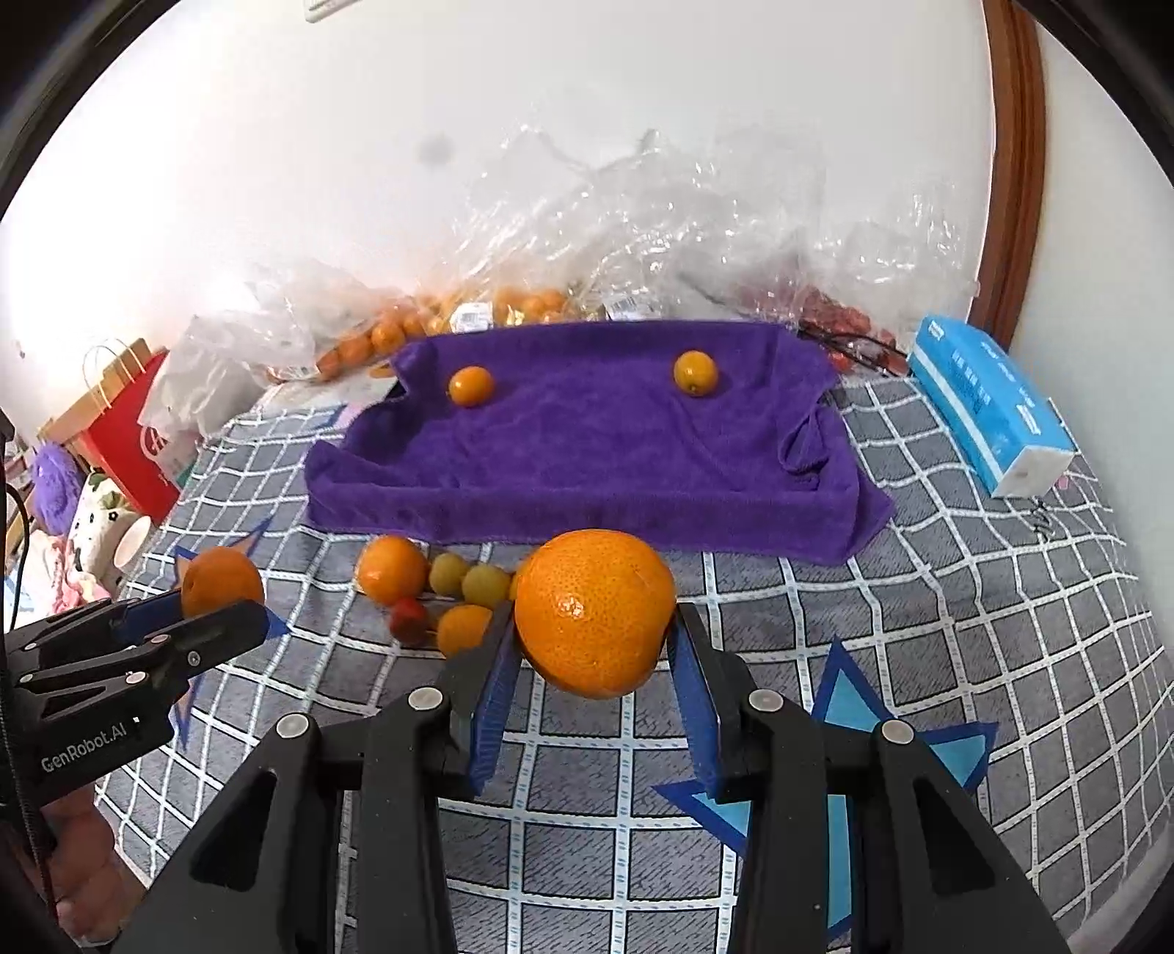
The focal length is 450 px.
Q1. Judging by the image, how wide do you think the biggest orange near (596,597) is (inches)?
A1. About 1.5 inches.

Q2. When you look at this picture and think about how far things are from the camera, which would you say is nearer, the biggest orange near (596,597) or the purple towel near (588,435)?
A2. I'd say the biggest orange.

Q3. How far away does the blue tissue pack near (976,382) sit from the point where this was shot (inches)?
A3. 9.2 inches or so.

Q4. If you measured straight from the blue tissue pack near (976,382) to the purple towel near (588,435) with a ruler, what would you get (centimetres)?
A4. I'd say 29.6 centimetres.

